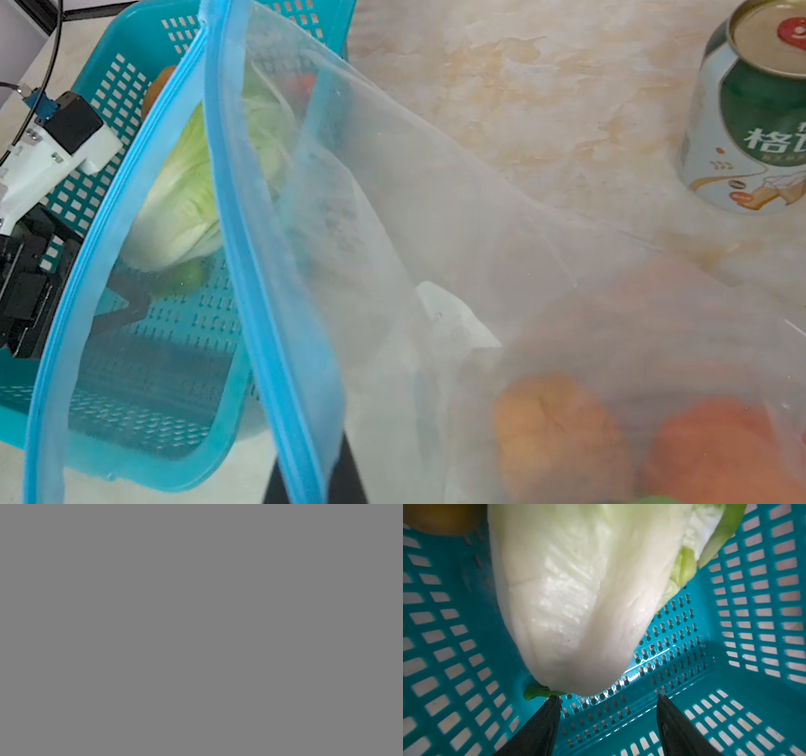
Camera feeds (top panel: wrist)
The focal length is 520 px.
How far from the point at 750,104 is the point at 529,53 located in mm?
195

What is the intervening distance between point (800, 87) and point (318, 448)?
0.894 feet

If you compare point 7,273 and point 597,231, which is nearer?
point 7,273

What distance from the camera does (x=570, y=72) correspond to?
416 mm

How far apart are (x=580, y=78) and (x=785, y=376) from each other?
0.214 m

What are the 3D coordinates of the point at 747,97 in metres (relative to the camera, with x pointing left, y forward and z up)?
(-0.159, 0.267, 0.071)

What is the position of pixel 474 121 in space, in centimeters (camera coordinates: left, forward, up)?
(-5.4, 41.8, 10.0)

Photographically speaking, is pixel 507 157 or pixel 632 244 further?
pixel 507 157

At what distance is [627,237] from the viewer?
0.357 meters

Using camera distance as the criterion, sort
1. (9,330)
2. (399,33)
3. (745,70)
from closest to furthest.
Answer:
(745,70) < (9,330) < (399,33)

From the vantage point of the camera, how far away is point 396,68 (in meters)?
0.462

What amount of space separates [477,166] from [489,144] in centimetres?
2.2

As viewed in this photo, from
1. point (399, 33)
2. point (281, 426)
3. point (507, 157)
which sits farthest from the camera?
point (399, 33)

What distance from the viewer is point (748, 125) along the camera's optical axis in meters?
0.278

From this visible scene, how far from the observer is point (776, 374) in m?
0.312

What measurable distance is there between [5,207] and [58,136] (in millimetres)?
54

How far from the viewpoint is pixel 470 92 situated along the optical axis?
1.412 feet

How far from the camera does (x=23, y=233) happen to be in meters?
0.290

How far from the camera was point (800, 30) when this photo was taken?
10.17 inches

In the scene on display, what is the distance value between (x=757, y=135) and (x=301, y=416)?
0.933 feet

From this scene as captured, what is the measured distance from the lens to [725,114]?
0.282 m

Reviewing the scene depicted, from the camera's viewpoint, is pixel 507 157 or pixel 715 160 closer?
pixel 715 160

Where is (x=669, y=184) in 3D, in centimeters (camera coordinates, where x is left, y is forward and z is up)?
(-16.7, 36.5, 4.5)
